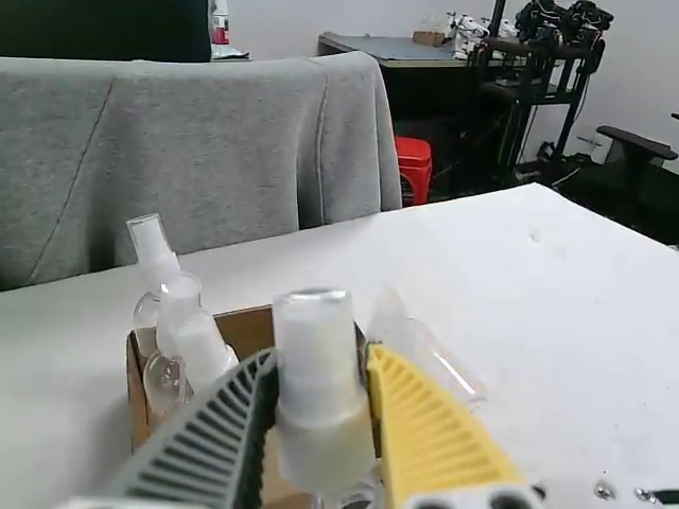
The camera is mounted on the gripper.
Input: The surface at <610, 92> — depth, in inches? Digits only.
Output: 93.3
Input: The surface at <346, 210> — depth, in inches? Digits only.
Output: 27.3
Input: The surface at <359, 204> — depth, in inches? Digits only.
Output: 27.2
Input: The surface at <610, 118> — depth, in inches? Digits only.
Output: 94.1
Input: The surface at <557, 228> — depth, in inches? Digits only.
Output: 27.1
